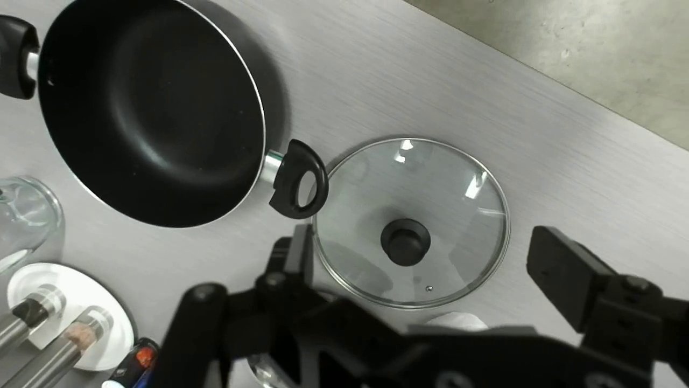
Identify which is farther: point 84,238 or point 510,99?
point 84,238

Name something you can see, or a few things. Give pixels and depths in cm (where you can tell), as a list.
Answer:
- grey counter [345, 81]: 45.1 cm
- black pot [155, 103]: 49.7 cm
- glass lid [415, 205]

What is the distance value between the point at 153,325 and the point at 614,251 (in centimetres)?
70.2

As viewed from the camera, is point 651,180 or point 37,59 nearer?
point 37,59

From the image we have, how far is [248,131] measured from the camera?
0.49m

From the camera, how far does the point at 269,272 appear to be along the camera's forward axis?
118 mm

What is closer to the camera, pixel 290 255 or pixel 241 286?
pixel 290 255

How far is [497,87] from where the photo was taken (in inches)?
16.80

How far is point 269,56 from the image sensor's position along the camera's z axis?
454mm

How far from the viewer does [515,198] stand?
474 mm

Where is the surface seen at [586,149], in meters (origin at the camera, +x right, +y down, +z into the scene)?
(0.266, -0.051, 0.438)

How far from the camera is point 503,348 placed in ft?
0.31

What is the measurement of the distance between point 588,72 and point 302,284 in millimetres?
432

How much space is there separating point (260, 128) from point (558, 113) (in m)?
0.34

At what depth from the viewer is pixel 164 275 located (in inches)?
24.53

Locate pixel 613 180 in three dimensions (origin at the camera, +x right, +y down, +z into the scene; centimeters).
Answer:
(30.2, -1.7, 44.7)

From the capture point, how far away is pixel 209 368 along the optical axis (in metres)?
0.08

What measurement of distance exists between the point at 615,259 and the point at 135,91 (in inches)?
24.77
